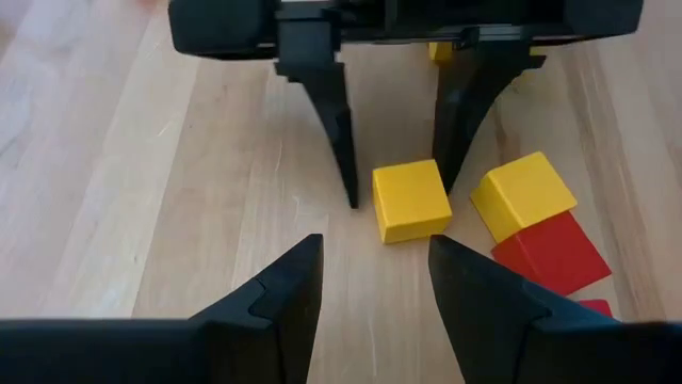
In standard image pixel coordinates, would the check x(the yellow block seen at (522, 195)) > x(the yellow cube seen at (410, 196)) pass?
Answer: yes
Sliding the yellow block seen at (522, 195) straight sideways out of the frame, which way is the longer trip, left or right?
Answer: left
Swinging the camera left or right: which one points it more at the red block seen at (550, 254)?
Answer: right
In standard pixel coordinates, does the red block seen at (550, 254) have a smaller x-coordinate than the yellow cube seen at (410, 196)?
Answer: no
Printing this photo line by line beginning at the top, would the red block seen at (550, 254) start printing later than the yellow block seen at (522, 195)?
Answer: yes
